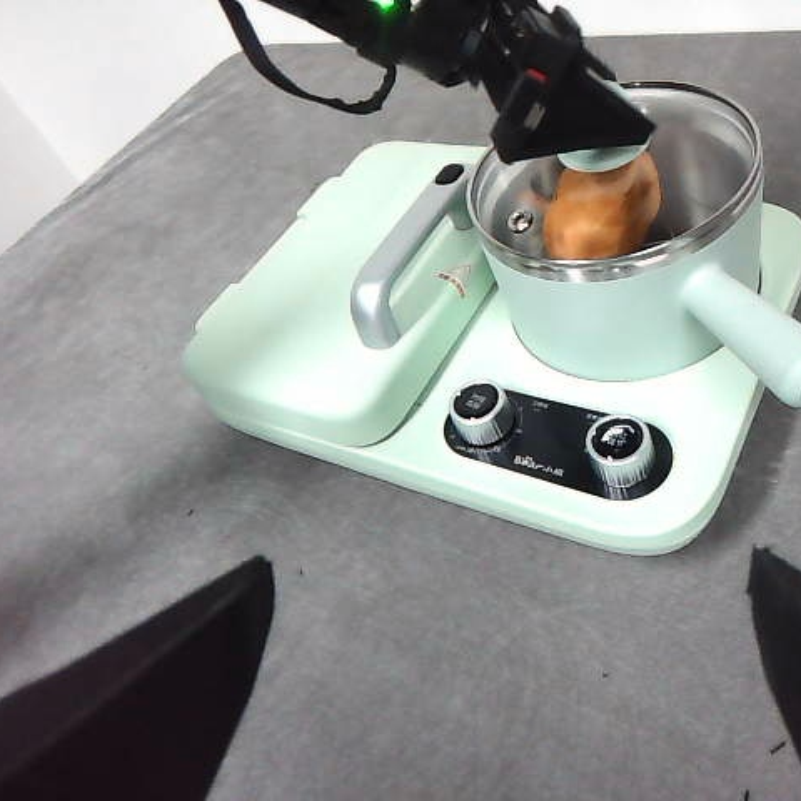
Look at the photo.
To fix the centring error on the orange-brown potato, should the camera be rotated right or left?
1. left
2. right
2
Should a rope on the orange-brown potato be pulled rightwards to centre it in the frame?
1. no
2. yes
1
